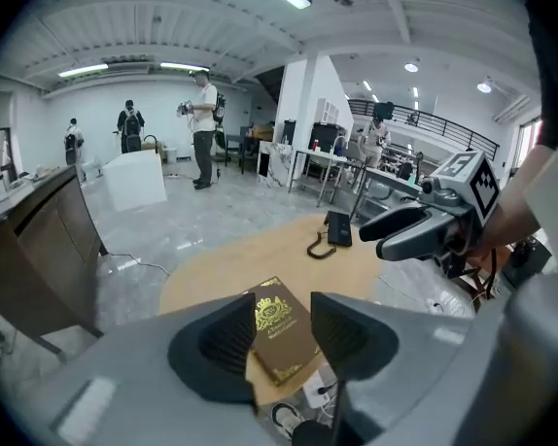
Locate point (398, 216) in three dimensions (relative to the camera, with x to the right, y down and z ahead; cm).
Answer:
(18.0, -1.0, 18.5)

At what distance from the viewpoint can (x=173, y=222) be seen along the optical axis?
133.2 cm

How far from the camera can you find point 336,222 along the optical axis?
71.2 cm

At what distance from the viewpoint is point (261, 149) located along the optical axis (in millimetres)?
2595

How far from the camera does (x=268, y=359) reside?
228 mm

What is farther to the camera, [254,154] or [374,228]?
[254,154]

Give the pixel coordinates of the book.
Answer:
(282, 331)

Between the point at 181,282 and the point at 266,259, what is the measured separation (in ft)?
0.964

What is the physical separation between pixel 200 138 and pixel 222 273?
84.07 inches

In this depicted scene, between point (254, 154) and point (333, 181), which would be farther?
point (254, 154)

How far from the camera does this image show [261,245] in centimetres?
59.0

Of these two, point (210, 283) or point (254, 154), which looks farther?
point (254, 154)

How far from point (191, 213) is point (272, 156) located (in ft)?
5.431

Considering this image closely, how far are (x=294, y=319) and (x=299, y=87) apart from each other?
4.090 m

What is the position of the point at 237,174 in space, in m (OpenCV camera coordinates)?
(-0.937, -1.103, 3.164)

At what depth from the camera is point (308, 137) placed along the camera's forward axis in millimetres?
2509

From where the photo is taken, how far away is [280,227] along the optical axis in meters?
0.715

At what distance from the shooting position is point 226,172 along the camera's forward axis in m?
3.226
